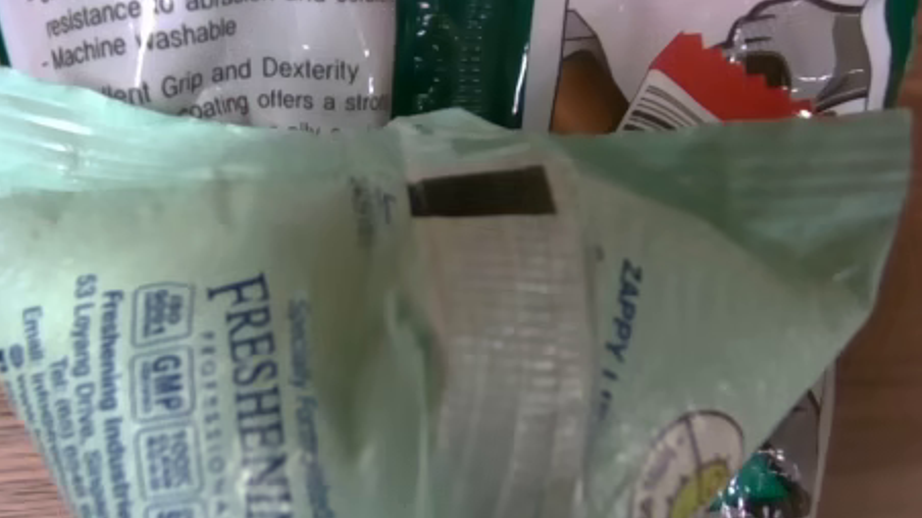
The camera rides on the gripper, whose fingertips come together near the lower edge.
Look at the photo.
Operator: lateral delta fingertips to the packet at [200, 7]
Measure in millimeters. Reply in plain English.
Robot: The side-to-side move that centers the gripper on the packet at [200, 7] is 22 millimeters to the left.
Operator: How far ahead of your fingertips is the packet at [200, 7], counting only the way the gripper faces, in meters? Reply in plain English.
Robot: The fingertips would come level with the packet at [200, 7] after a forward move of 0.019 meters.
